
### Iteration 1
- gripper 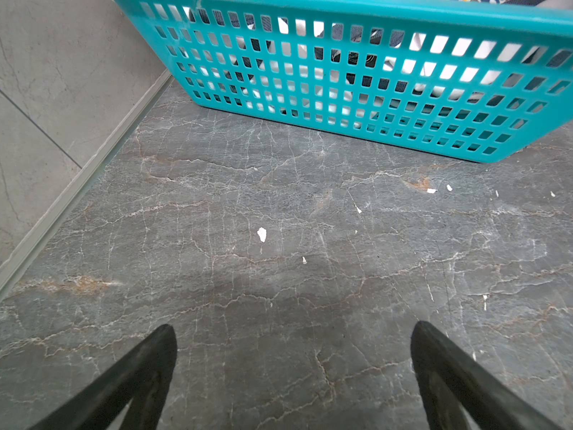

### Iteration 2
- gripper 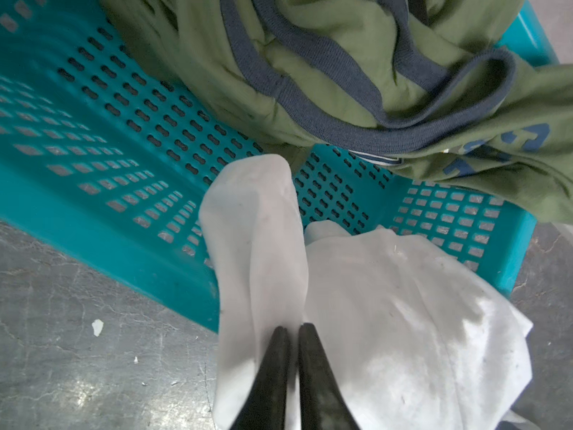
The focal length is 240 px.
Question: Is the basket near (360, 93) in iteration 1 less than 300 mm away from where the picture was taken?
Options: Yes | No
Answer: Yes


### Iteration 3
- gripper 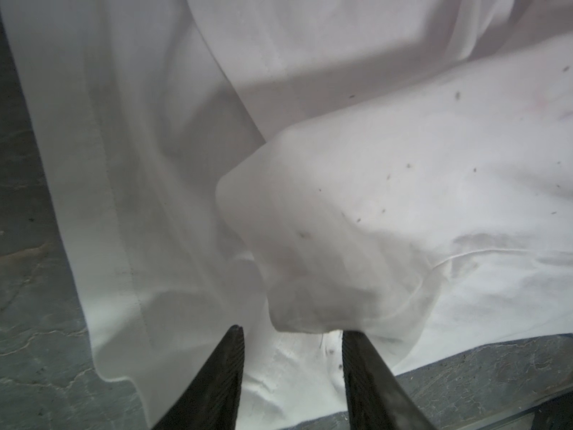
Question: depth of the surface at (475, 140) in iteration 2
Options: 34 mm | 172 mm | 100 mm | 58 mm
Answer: 172 mm

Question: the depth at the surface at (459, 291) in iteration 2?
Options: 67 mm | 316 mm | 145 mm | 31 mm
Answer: 145 mm

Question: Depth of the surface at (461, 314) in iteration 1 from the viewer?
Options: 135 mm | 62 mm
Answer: 135 mm

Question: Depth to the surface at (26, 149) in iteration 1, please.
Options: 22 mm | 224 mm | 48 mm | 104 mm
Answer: 224 mm

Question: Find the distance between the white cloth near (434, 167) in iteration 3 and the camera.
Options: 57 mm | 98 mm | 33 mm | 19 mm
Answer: 98 mm

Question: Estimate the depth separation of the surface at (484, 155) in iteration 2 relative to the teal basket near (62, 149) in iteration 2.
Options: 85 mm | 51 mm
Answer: 85 mm

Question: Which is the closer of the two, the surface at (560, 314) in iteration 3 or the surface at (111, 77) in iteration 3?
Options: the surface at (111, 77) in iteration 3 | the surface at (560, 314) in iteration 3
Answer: the surface at (111, 77) in iteration 3

